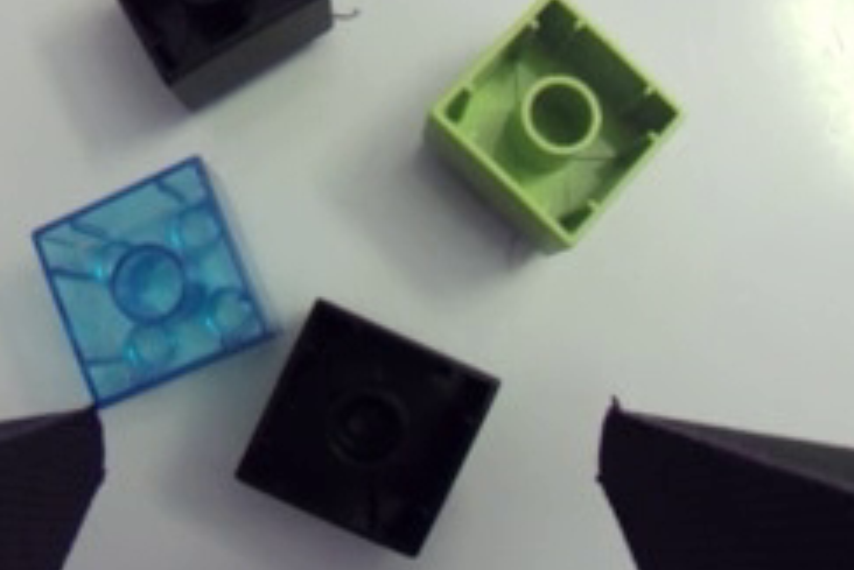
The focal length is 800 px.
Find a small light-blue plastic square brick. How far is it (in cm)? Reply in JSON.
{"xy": [152, 285], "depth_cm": 12.4}
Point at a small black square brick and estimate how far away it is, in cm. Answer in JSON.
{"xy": [376, 407], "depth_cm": 12.2}
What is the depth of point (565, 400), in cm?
13.9
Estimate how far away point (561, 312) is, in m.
0.14
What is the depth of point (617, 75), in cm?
12.7
